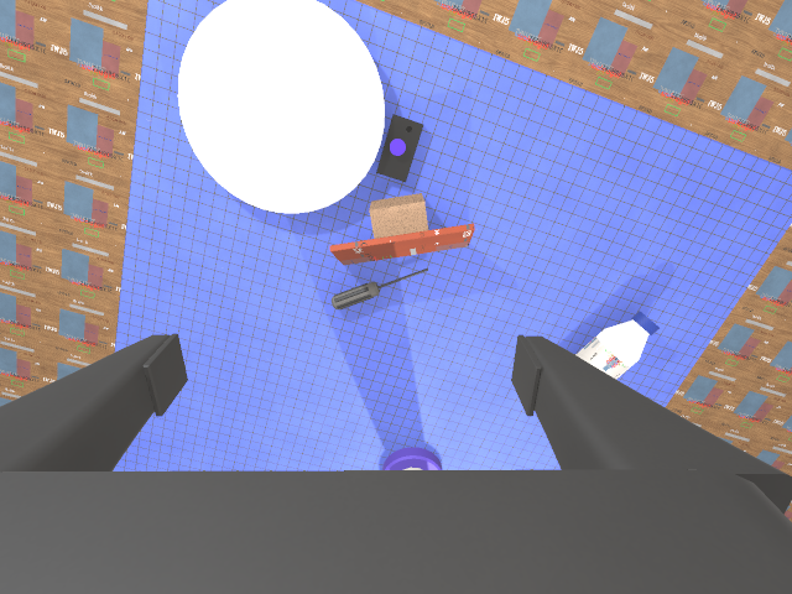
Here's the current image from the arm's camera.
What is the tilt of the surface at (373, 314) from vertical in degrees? 90
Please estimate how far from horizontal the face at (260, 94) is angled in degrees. 0
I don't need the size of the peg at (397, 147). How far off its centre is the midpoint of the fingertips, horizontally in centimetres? 4
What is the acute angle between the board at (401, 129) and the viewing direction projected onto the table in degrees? 18
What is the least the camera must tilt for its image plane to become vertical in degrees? 67
